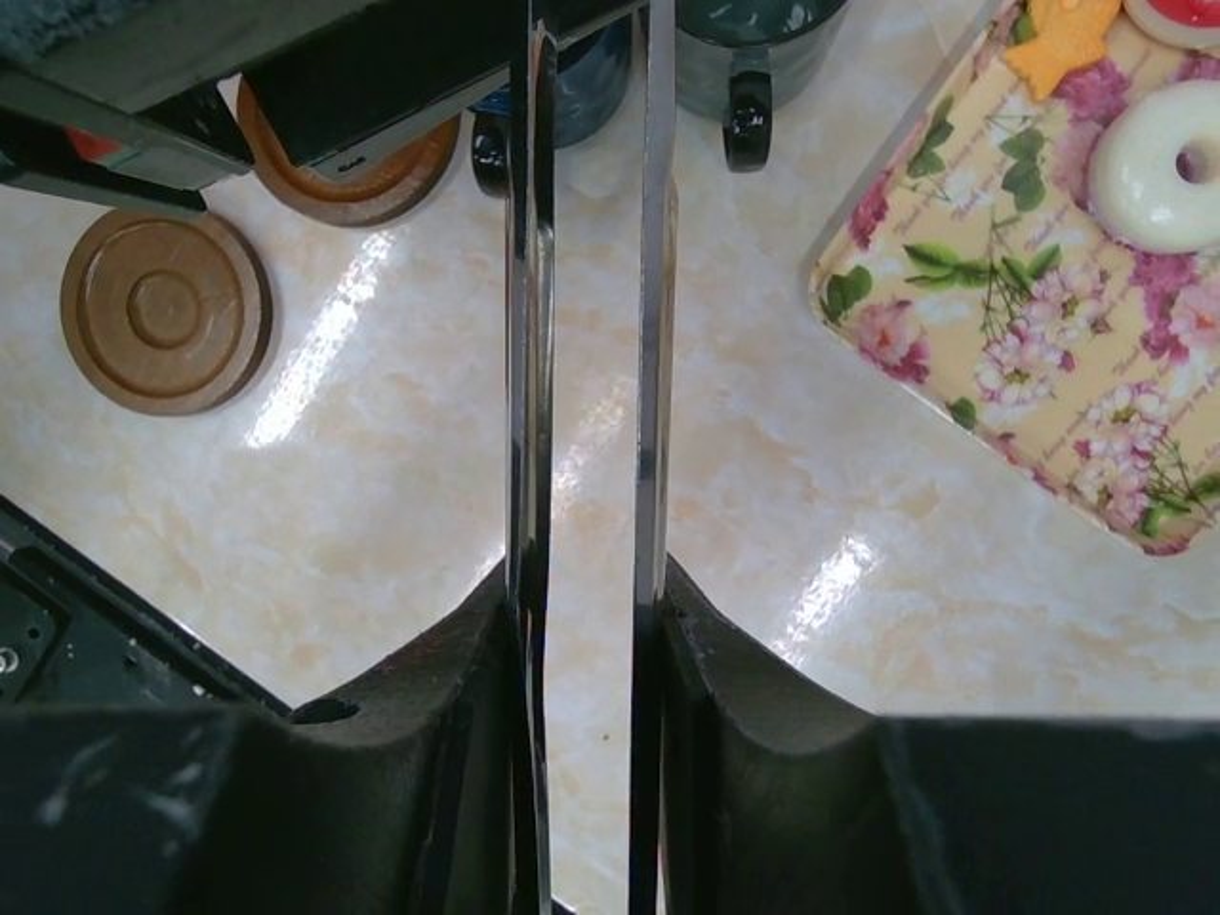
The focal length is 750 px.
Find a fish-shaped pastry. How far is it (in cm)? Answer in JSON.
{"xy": [1053, 48], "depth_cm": 32.3}
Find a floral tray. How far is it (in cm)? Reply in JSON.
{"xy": [967, 275], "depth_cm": 34.4}
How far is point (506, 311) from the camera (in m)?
0.35
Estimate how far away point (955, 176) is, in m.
0.34
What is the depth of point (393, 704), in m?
0.07
